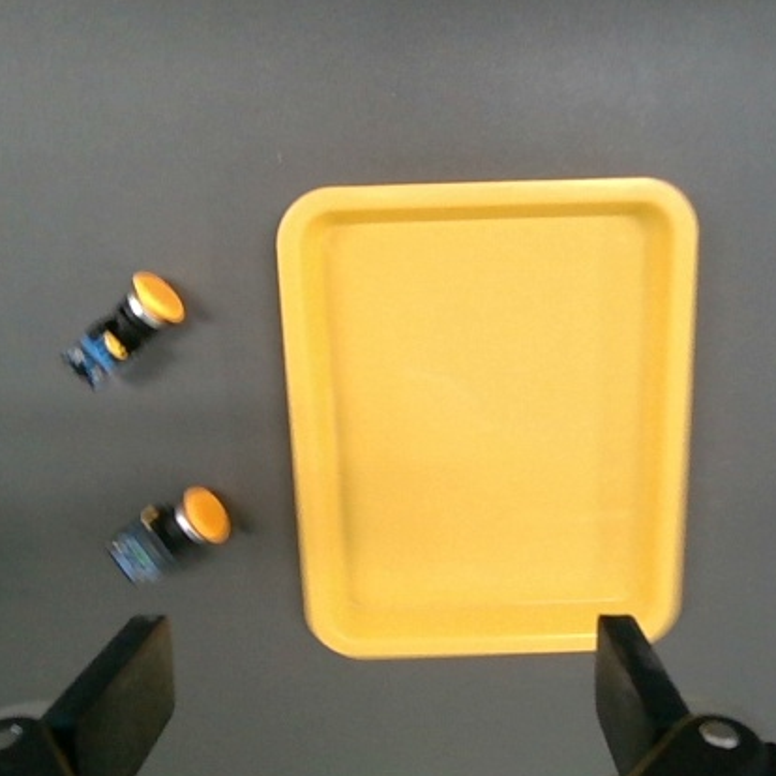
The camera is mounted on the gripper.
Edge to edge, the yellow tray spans 269 millimeters.
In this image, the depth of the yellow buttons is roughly 475 millimeters.
